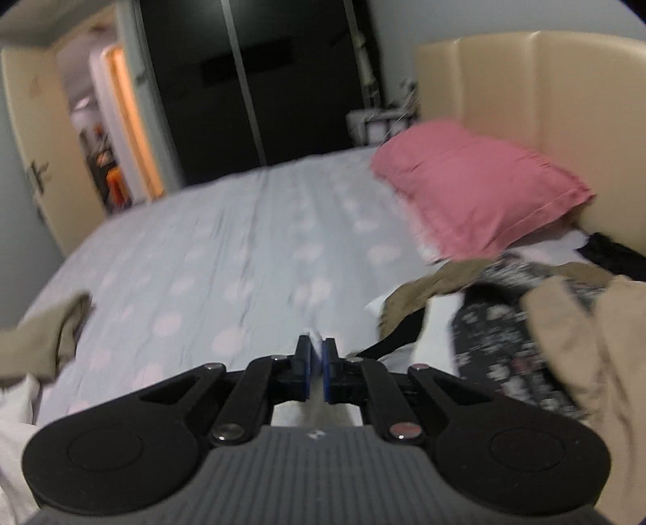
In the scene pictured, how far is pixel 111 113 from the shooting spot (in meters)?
2.135

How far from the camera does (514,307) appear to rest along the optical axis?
299 mm

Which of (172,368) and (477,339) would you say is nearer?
(477,339)

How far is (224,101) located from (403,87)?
1.290 meters

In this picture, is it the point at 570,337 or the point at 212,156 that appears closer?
the point at 570,337

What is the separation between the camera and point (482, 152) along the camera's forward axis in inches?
25.67

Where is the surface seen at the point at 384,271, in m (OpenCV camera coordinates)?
(0.137, -0.005, 0.620)

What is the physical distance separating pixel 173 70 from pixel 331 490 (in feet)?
8.196

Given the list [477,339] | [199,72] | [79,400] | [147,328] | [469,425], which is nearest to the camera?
[469,425]

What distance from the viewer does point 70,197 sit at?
1698 mm

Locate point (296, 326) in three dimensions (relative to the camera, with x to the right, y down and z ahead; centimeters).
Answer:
(-4.2, 9.5, 54.0)

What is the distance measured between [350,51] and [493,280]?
2248 millimetres

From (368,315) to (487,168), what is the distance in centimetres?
46.3

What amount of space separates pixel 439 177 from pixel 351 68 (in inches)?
70.10

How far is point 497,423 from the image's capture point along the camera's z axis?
0.053m

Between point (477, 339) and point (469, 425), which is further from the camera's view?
point (477, 339)

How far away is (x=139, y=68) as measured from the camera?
5.105 ft

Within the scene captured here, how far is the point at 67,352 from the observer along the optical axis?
0.505m

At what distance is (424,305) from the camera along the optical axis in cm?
43.4

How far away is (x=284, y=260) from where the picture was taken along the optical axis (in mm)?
724

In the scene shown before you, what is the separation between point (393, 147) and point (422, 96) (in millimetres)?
682

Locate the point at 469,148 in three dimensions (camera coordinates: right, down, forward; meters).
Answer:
(0.405, -0.336, 0.690)

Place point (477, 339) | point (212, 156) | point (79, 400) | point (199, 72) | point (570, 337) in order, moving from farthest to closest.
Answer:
point (212, 156) → point (199, 72) → point (79, 400) → point (477, 339) → point (570, 337)
